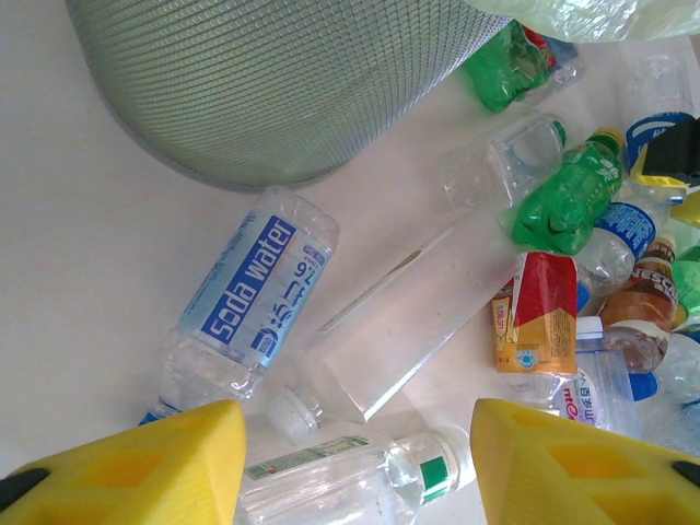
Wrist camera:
**Question:** Give me the width of the white cap at (x=290, y=416), please.
**Answer:** about 3.0 centimetres

**Question:** Could you tell me how far apart the green label at (x=266, y=469) and the white cap at (x=290, y=416) really are?
**Answer:** about 3.0 centimetres

**Question:** Tell me the distance from the viewpoint to the white cap at (x=290, y=416).
**Answer:** about 24.4 centimetres

